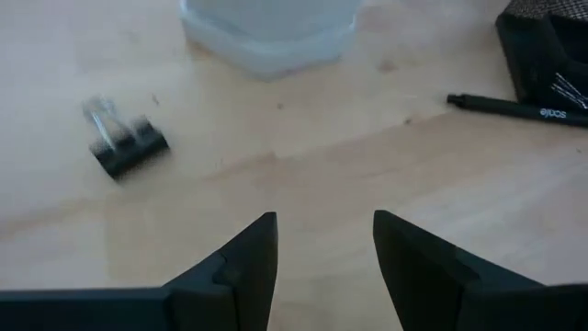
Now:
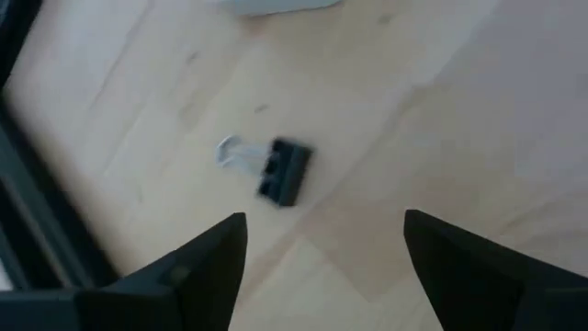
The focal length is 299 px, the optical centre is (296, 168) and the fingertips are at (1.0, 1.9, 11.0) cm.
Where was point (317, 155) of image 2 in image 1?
[170, 156]
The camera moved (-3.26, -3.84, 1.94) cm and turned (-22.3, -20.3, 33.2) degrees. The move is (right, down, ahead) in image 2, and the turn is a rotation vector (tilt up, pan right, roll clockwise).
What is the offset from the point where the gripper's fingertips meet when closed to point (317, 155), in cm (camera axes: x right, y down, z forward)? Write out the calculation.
Match in image 1: (170, 156)
Lens distortion: small
Without the rotation = (170, 156) rotated by (22.3, 20.3, -33.2) degrees = (256, 85)
Parallax in y = 85 - 155 = -70 px
Pixels from centre = 85 - 168 = -83 px
Depth = (focal length * move down - pixels from centre * move ahead) / parallax = (299 * (-3.84) - (-83) * 1.94) / (-70) = (-1148.16 - (-161.02)) / (-70) = -987.14 / (-70) = 14.1 cm
Right of the camera = (x - centre x) * depth / focal length = (317 - 296) * 14.1 / 299 = 1.0 cm
Down from the camera = (y - centre y) * depth / focal length = (155 - 168) * 14.1 / 299 = -0.6 cm
From the fingertips = (right, down, depth) - fingertips = (1.0, -0.6, 14.1) - (1.0, 1.9, 11.0) = (0.0, -2.5, 3.1) cm
If I closed now, would that point be between the fingertips? no
